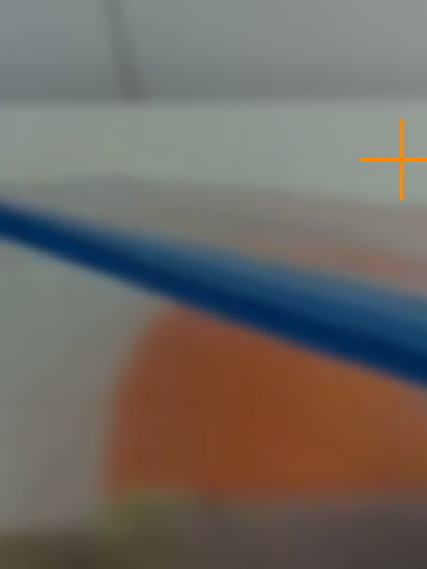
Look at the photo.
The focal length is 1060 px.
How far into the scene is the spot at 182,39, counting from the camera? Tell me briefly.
It's roughly 42.7 centimetres from the lens.
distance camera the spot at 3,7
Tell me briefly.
It's about 44.1 centimetres away.
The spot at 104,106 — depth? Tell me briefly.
Around 44.1 centimetres.
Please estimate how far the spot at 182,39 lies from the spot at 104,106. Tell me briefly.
Straight line: 4.4 centimetres.
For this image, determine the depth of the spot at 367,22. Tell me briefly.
Looks like 39.4 centimetres.
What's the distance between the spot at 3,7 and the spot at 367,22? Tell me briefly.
15.6 centimetres or so.
